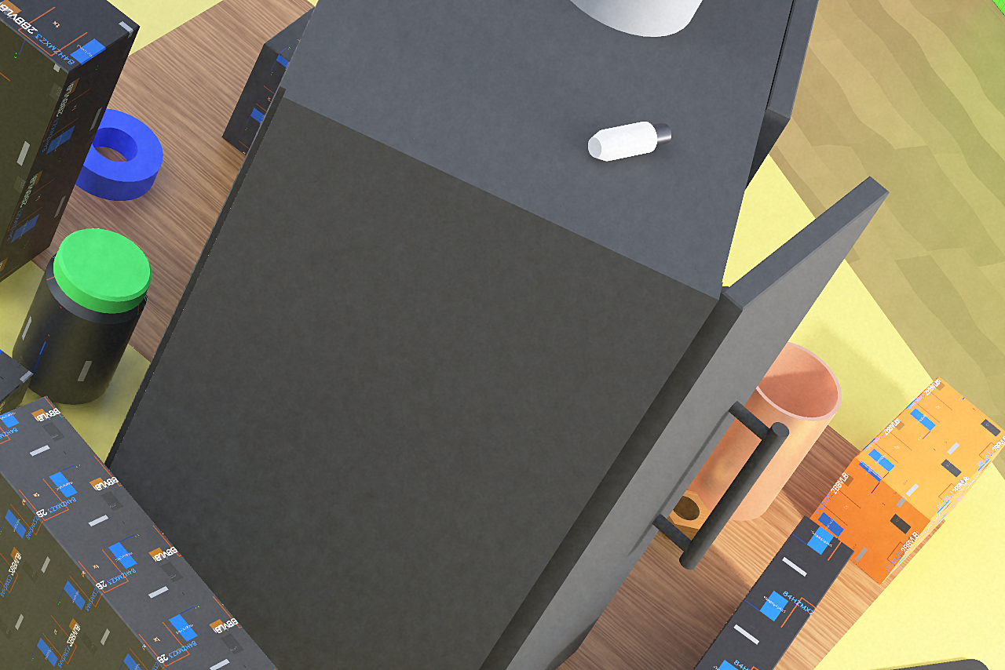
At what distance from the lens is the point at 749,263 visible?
2.209m

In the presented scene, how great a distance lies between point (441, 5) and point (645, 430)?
0.246 meters

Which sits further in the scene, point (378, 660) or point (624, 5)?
point (378, 660)

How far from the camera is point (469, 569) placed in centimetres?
165.0

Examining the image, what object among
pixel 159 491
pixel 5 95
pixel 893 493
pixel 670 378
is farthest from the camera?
pixel 893 493

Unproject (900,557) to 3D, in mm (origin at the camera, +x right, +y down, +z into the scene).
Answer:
(268, 150, 2015)

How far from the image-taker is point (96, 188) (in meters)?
1.989

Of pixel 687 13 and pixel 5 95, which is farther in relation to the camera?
pixel 5 95

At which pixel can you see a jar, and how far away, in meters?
[83,315], 1.800 meters

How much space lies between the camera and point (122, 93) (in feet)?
6.792

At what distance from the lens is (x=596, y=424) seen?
61.36 inches

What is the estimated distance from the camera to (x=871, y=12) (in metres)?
3.577

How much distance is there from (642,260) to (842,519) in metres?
0.592

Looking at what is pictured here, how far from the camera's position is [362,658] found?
171.7cm

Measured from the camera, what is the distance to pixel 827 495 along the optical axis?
2.027 meters

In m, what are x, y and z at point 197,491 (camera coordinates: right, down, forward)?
(-0.169, 0.087, 1.656)

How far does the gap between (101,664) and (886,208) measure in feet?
6.249

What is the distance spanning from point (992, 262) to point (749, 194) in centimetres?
113.9
